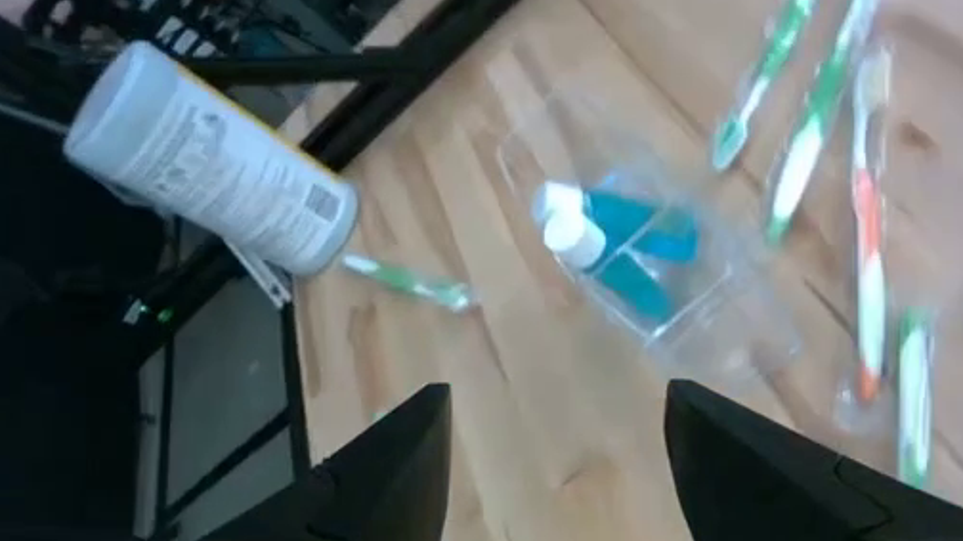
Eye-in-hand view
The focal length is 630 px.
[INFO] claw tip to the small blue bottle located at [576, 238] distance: 185 millimeters
